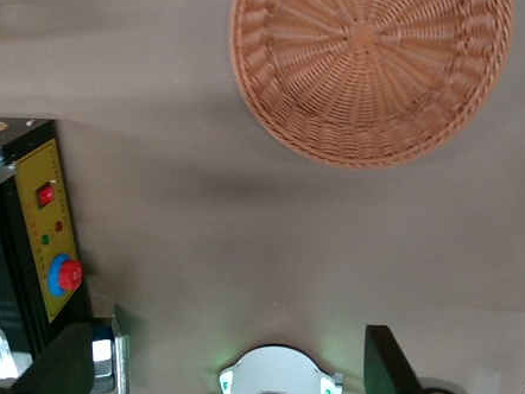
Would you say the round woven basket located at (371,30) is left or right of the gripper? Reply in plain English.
Right, I think.
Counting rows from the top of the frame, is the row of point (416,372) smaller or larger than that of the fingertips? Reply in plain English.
The row number is larger for point (416,372).
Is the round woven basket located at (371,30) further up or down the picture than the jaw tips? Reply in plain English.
The round woven basket located at (371,30) is further up in the picture.
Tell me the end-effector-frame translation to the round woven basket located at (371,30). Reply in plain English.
The gripper should go 13.3 centimeters to the right, 16.5 centimeters up and 39.0 centimeters forward.
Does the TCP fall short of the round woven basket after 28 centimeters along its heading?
yep
